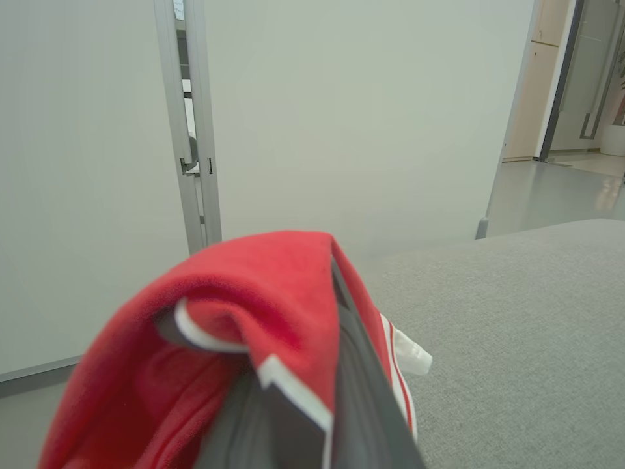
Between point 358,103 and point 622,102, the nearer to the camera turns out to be point 358,103.
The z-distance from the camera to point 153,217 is 665 mm.
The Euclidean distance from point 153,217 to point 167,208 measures 36 mm.
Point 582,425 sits 265 mm from the camera.
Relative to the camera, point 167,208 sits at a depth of 672 mm.
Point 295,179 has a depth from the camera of 777 mm.
